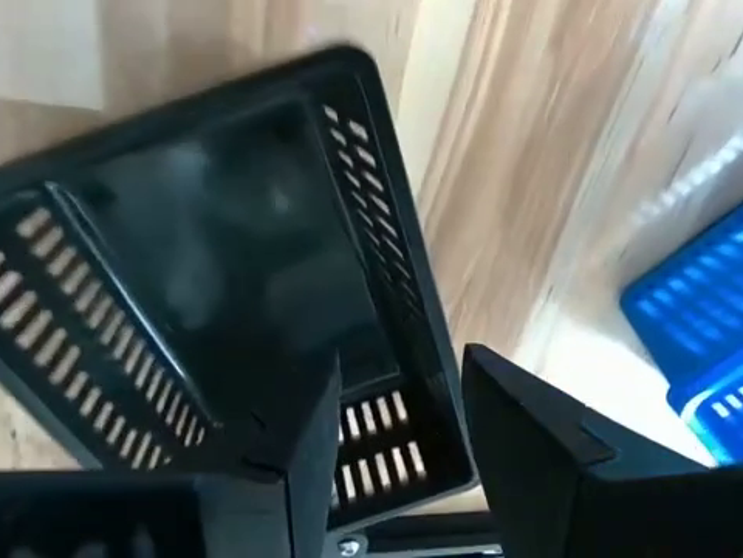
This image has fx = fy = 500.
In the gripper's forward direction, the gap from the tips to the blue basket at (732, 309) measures 6.4 cm.
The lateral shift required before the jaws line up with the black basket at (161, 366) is 8.6 cm left.
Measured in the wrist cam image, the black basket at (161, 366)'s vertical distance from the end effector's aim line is 4.3 cm down.
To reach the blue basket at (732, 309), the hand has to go right.
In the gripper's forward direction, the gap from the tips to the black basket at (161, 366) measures 7.3 cm.
